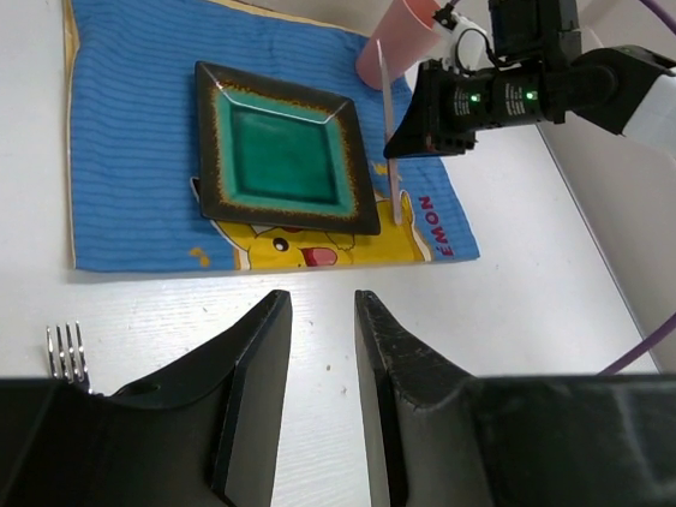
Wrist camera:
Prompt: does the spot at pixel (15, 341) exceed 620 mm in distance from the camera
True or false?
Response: false

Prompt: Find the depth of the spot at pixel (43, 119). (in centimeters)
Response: 43.1 cm

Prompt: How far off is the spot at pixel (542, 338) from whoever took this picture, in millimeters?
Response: 626 mm

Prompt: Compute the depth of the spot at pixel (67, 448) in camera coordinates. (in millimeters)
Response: 35 mm

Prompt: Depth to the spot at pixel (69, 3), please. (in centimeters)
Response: 49.2 cm

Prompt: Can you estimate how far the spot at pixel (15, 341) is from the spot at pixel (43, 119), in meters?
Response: 0.211 m

